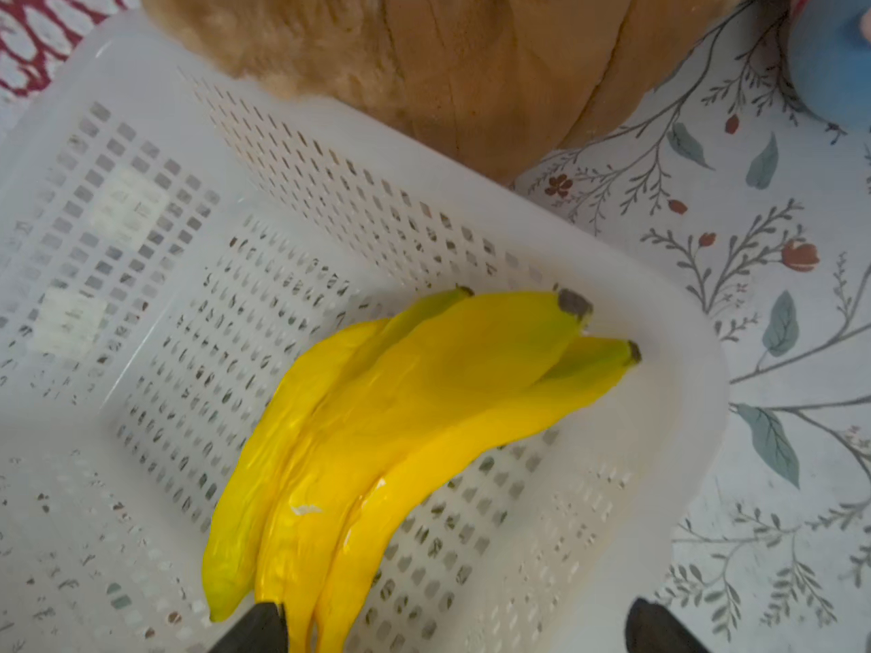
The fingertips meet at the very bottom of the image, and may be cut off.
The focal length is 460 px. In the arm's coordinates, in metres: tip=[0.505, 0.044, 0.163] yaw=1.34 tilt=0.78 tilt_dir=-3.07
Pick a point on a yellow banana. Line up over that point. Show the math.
Yellow banana: at (243, 504)
Spot straight below the gripper: (542, 561)
Error right in the image ~ -0.139 m
Error up in the image ~ 0.025 m
Image right, in the arm's axes = (cos(yaw), sin(yaw)) = (cos(1.34), sin(1.34)) = (0.229, 0.973)
Image up, in the arm's axes = (-sin(yaw), cos(yaw)) = (-0.973, 0.229)
Move = error right * image right + error up * image up = -0.139 * (0.229, 0.973) + 0.025 * (-0.973, 0.229) = (-0.056, -0.130) m
Goal = tip + move = (0.505, 0.044) + (-0.056, -0.130) = (0.449, -0.086) m
Distance to move = sqrt((-0.056)**2 + (-0.130)**2) = 0.142 m
Lined up before the move (within 0.02 m)? 0.142 >= 0.02, so no
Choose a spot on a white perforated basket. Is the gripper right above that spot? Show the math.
White perforated basket: at (185, 223)
Spot straight below the gripper: (542, 561)
Error right in the image ~ -0.226 m
Error up in the image ~ 0.194 m
Image right, in the arm's axes = (cos(yaw), sin(yaw)) = (cos(1.34), sin(1.34)) = (0.229, 0.973)
Image up, in the arm's axes = (-sin(yaw), cos(yaw)) = (-0.973, 0.229)
Move = error right * image right + error up * image up = -0.226 * (0.229, 0.973) + 0.194 * (-0.973, 0.229) = (-0.241, -0.175) m
Goal = tip + move = (0.505, 0.044) + (-0.241, -0.175) = (0.264, -0.131) m
Distance to move = sqrt((-0.241)**2 + (-0.175)**2) = 0.298 m
Lined up (within 0.02 m)? 0.298 >= 0.02, so no
